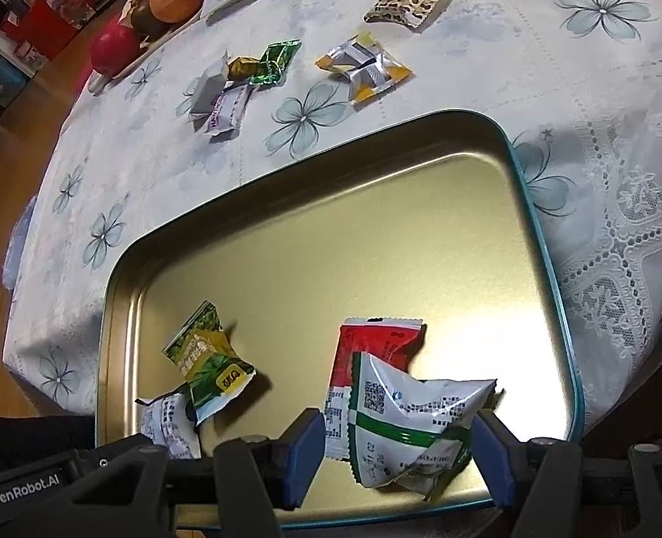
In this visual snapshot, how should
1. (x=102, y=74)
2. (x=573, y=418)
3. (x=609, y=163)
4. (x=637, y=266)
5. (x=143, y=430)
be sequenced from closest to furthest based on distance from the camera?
1. (x=573, y=418)
2. (x=637, y=266)
3. (x=609, y=163)
4. (x=143, y=430)
5. (x=102, y=74)

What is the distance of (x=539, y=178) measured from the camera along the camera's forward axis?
26.6 centimetres

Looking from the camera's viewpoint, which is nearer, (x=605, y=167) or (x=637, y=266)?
(x=637, y=266)

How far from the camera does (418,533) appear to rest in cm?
20.1

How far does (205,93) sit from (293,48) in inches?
3.71

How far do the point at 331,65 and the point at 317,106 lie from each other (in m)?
0.037

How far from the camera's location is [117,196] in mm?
482

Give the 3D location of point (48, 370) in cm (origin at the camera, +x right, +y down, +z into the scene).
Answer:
(-34.3, 11.1, 48.3)

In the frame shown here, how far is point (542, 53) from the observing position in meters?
0.288

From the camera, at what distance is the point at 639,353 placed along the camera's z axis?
0.204 m

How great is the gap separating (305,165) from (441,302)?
12.4 cm

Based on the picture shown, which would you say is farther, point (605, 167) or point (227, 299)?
point (227, 299)

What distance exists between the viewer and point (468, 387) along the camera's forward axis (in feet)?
0.641

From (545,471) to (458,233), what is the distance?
0.194 meters

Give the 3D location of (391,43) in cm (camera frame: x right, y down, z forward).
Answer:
(4.5, -19.1, 36.5)

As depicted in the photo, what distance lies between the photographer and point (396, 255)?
27.1 cm

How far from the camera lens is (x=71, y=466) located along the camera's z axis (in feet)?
0.540
